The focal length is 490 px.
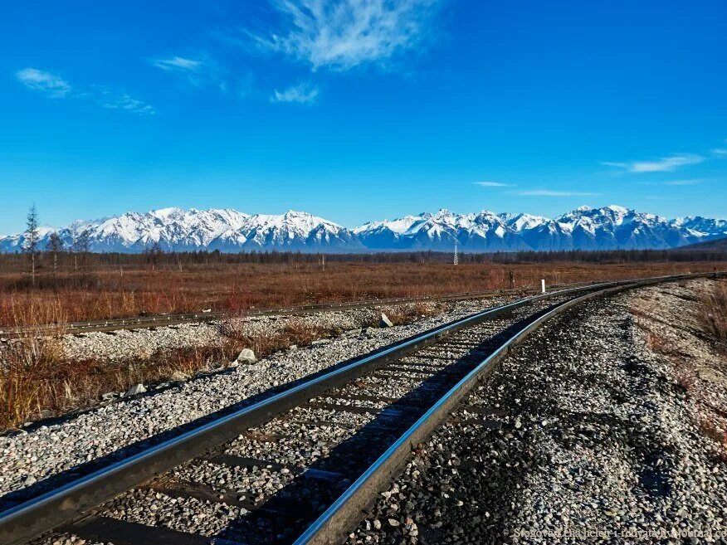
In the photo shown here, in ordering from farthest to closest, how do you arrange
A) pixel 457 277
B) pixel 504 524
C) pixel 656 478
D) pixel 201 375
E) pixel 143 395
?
pixel 457 277
pixel 201 375
pixel 143 395
pixel 656 478
pixel 504 524

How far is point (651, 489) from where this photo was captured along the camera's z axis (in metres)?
4.05

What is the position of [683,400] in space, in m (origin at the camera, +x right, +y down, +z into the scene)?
(4.40, 1.76, 6.90)

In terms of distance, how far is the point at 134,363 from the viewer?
402 inches

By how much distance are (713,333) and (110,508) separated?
19145 mm

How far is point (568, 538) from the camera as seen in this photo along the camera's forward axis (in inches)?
127

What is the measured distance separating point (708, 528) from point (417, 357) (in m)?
5.55

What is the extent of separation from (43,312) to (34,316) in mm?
3770

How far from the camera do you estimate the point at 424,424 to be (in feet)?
15.7

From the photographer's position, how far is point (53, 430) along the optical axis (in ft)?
16.2

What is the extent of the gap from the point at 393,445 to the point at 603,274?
5879 cm

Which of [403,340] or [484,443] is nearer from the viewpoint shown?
[484,443]

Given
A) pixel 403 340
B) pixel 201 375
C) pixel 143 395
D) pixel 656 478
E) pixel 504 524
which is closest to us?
pixel 504 524

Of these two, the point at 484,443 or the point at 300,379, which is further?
the point at 300,379

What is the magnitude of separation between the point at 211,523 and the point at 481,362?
5.62m

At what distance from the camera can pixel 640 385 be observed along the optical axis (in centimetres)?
738

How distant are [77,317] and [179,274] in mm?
43256

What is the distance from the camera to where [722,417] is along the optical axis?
675 cm

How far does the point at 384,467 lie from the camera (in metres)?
3.78

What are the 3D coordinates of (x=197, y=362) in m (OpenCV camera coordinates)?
(-3.17, 1.72, 9.29)

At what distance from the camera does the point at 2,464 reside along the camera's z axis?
4.08 metres

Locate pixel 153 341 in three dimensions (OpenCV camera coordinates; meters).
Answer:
(-5.42, 1.78, 12.46)
